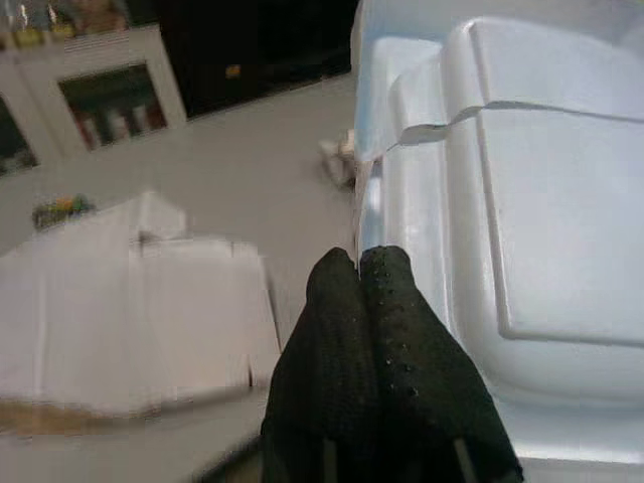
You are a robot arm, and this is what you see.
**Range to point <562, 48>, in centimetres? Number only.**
12.4

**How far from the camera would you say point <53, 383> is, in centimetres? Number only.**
21.2

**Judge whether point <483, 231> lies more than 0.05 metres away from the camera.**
yep

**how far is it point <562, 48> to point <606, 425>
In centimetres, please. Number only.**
10.6

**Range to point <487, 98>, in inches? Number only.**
4.4

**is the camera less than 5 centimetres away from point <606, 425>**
nope

